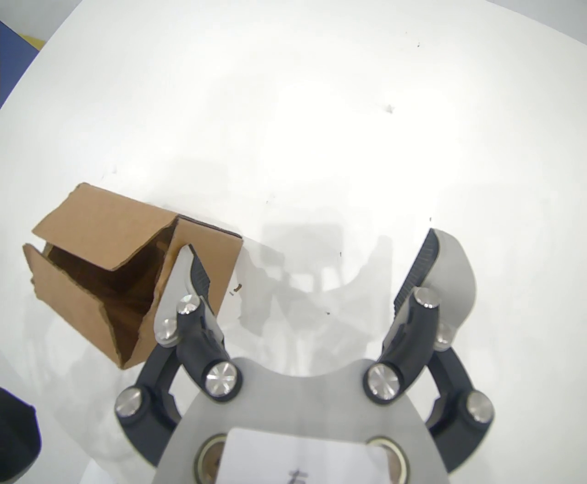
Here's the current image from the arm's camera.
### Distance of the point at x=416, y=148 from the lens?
Roughly 0.190 metres.

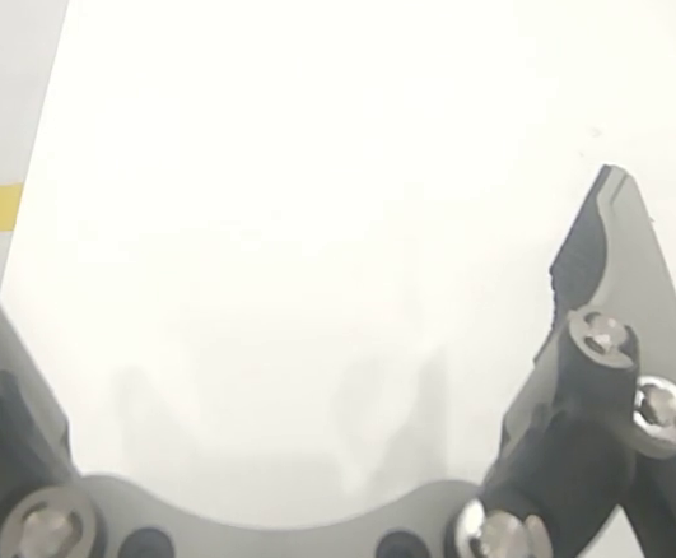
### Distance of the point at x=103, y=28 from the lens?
Roughly 0.366 metres.

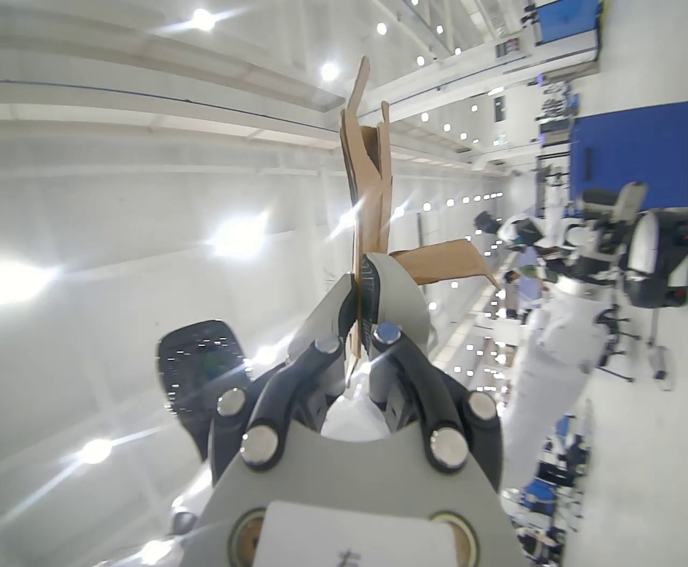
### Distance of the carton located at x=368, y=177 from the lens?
Roughly 0.133 metres.

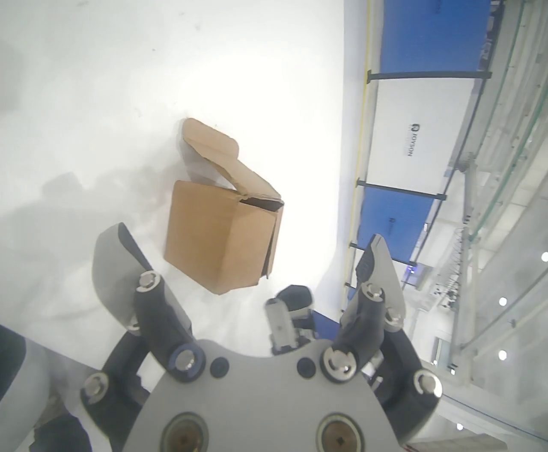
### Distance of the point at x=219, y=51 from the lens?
Roughly 0.194 metres.

